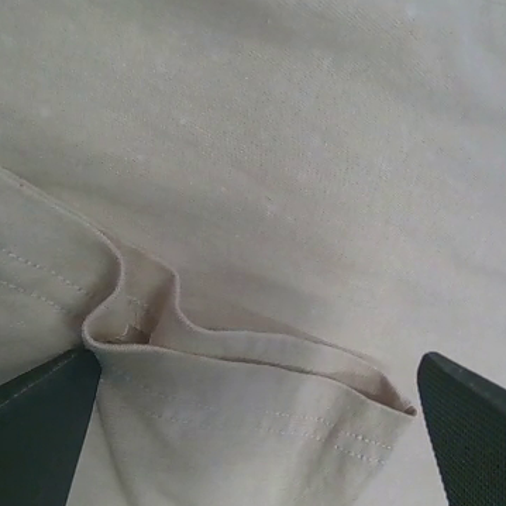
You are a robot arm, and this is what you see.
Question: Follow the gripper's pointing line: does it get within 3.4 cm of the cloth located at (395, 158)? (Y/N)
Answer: N

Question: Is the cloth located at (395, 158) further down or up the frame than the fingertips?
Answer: In the frame, the cloth located at (395, 158) appears further up.

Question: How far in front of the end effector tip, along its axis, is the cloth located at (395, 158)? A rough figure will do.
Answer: Close to 6 cm.

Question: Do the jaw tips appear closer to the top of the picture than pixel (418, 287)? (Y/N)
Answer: N.

